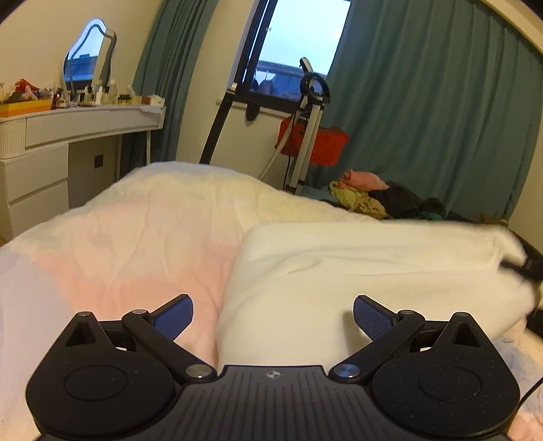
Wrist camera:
- what is distance of pixel x=390, y=192 to the camera
(A) 0.4 m (B) 2.7 m (C) 0.7 m (D) 1.4 m
- D
- which is deeper pixel x=176, y=226 or pixel x=188, y=52
(A) pixel x=176, y=226 (B) pixel x=188, y=52
- B
- Range to pixel x=322, y=153?
(A) 4.2 m (B) 2.8 m (C) 1.9 m (D) 1.3 m
- D
- Could you estimate how far pixel x=129, y=55 is from the camera?
(A) 6.2 m (B) 1.3 m (C) 0.6 m (D) 2.9 m
- B
